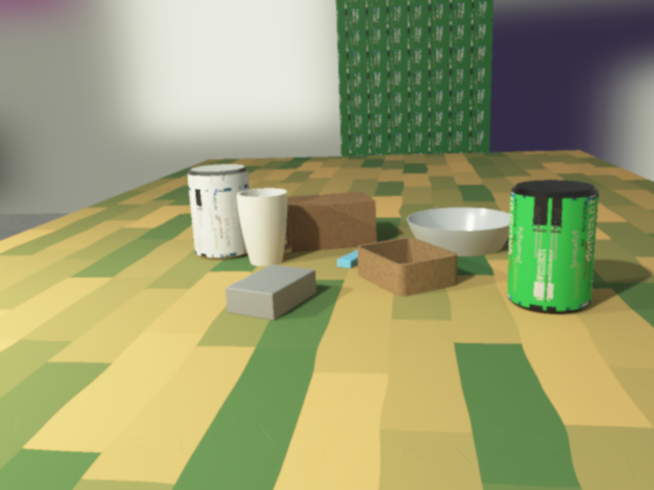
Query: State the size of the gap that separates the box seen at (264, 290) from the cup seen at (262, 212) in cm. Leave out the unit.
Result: 8
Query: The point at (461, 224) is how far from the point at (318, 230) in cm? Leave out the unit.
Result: 20
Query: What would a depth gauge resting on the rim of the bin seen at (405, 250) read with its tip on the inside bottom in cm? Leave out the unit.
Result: 3
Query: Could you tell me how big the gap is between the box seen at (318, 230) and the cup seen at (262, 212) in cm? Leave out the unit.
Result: 2
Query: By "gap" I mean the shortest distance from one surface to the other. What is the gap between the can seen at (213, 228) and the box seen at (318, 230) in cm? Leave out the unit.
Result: 5
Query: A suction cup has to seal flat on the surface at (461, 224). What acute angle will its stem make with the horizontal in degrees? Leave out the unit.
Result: 26
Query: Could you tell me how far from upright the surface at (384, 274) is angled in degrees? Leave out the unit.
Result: 0
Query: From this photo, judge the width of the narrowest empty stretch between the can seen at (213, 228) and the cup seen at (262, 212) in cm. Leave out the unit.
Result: 1
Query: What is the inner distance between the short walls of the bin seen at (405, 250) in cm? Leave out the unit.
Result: 8
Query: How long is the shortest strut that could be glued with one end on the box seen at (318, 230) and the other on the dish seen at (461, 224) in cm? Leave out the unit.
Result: 4
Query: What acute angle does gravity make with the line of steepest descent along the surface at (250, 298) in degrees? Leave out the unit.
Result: 0
